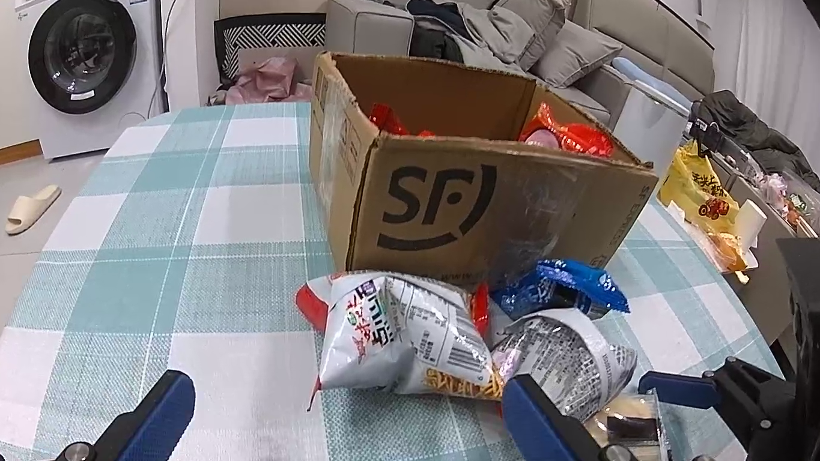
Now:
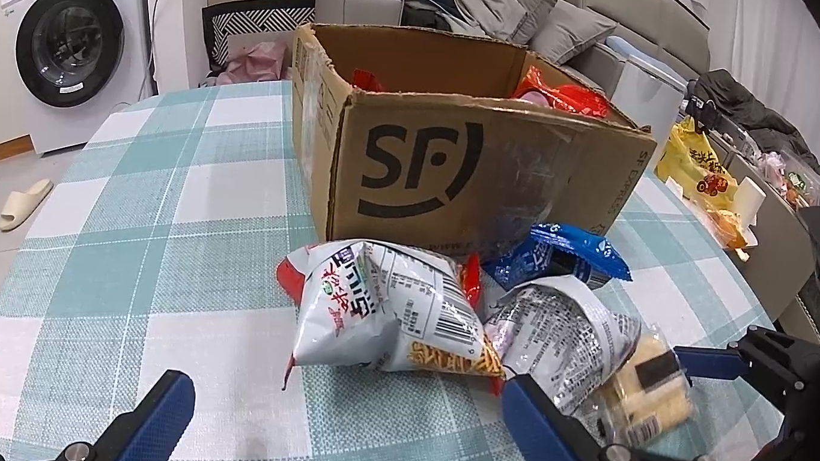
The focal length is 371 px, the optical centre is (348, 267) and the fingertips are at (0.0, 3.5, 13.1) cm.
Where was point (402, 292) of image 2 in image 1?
[419, 323]
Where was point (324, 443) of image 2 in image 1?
[341, 459]
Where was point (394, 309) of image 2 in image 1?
[411, 338]
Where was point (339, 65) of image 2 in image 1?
[361, 101]
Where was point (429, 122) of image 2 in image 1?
[447, 164]
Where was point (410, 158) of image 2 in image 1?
[428, 197]
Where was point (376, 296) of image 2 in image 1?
[394, 326]
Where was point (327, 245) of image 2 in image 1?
[350, 277]
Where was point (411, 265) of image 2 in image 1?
[428, 298]
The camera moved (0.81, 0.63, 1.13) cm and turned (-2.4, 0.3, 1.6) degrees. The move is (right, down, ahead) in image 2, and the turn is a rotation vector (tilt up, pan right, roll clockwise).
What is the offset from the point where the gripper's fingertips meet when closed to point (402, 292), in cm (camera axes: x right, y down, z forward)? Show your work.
Match in image 1: (419, 323)
Lens distortion: small
Corrected for the turn = (419, 323) rotated by (2.4, -0.3, -1.6) degrees = (418, 305)
Parallax in x = 418 − 402 = 16 px
Pixels from centre = 418 − 348 = 70 px
Depth = (focal length × move right − pixels from centre × move ahead) ÷ parallax = (371 × 0.81 − 70 × 1.13) ÷ 16 = (300.51 − 79.1) ÷ 16 = 221.41 ÷ 16 = 13.8 cm
Right of the camera = (x − centre x) × depth ÷ focal length = (402 − 348) × 13.8 ÷ 371 = 2.0 cm
Down from the camera = (y − centre y) × depth ÷ focal length = (292 − 267) × 13.8 ÷ 371 = 0.9 cm
Offset = (right, down, depth) − fingertips = (2.0, 0.9, 13.8) − (0.0, 3.5, 13.1) = (2.0, -2.6, 0.7) cm
If I closed now, would that point be between the fingertips? no
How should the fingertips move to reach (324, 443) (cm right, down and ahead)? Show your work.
Match in image 1: (341, 459)
Lens distortion: too large to triangulate
Depth by eye ≈ 14.0 cm
Right of the camera ≈ -1.0 cm
Down from the camera ≈ 7.2 cm
Offset = (right, down, depth) − fingertips = (-1.0, 7.2, 14.0) − (0.0, 3.5, 13.1) = (-1.0, 3.7, 0.9) cm
If I closed now, would that point be between the fingertips? no
